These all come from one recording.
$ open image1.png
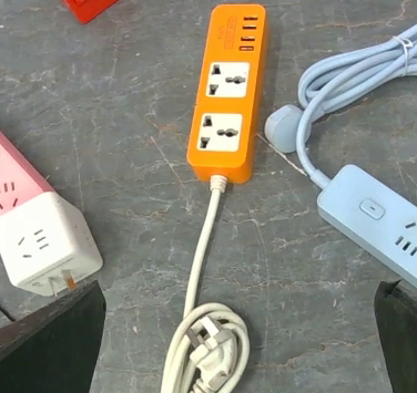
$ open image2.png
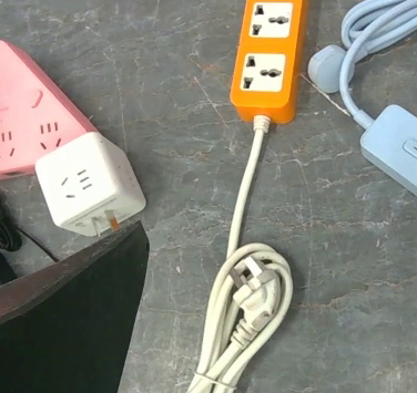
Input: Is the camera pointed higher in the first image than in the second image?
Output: yes
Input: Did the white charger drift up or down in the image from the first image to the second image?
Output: up
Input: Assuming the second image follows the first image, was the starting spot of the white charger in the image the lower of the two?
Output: yes
